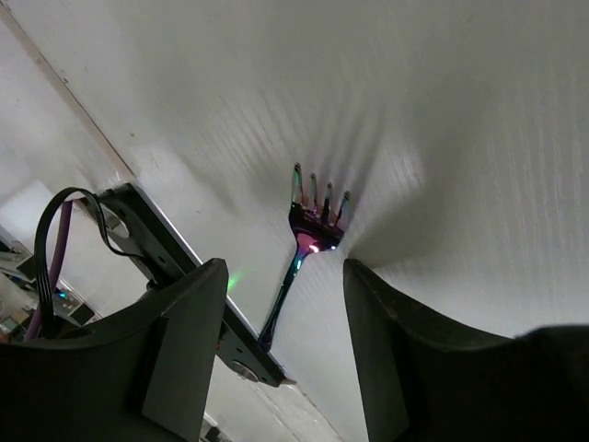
depth at the surface at column 462, row 301: 12.8 cm
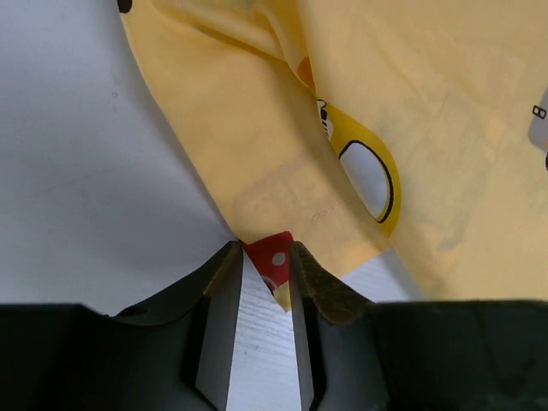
depth at the surface at column 303, row 149: 13.8 cm
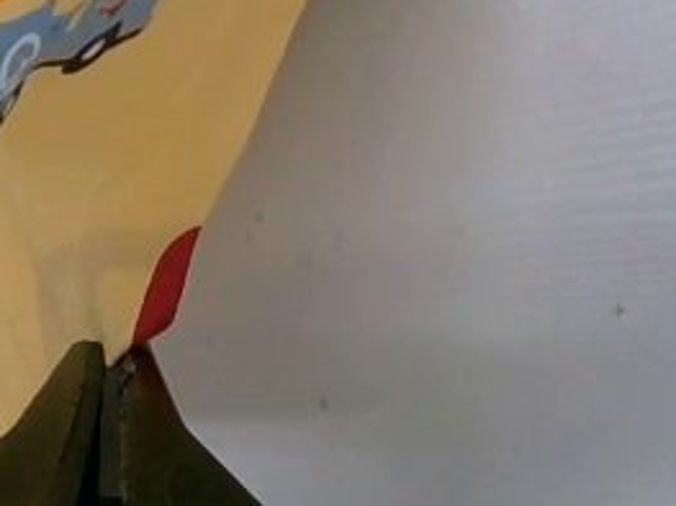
depth at the surface at column 389, row 91: 29.0 cm
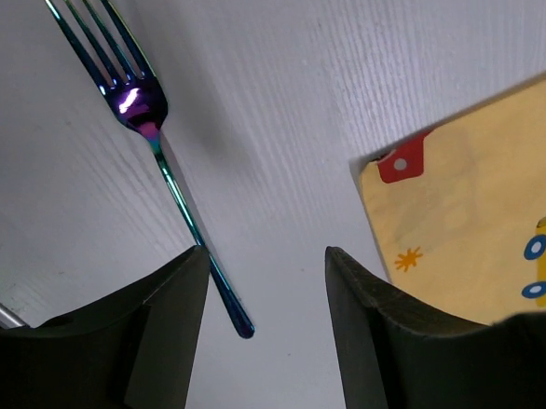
depth at the surface at column 398, row 134: 18.2 cm
